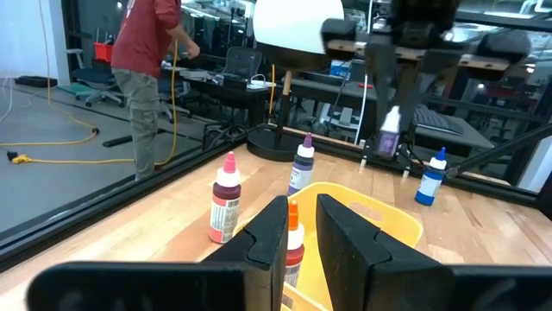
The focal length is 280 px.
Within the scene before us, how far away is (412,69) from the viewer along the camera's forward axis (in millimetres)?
285

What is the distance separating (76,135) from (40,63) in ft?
6.258

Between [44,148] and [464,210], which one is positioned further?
[44,148]

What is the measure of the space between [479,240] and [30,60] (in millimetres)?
5196

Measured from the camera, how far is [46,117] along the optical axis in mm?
3197

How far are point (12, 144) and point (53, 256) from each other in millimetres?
3012

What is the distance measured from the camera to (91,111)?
3617mm

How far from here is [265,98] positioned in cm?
258.5

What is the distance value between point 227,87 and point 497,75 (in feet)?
7.277

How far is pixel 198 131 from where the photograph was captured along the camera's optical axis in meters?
3.475

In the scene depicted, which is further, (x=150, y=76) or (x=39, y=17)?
(x=39, y=17)

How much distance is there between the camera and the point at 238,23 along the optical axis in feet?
12.357

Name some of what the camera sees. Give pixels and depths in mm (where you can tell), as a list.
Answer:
- bottle (392, 130): 273 mm
- person (147, 52)

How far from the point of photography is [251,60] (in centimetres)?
304.7

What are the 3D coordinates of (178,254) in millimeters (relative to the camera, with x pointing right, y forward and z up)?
(-120, 333, -114)

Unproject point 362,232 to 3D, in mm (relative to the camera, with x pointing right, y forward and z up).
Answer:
(22, 73, -19)

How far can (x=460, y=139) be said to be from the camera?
3.246ft

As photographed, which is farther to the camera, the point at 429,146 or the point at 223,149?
the point at 429,146
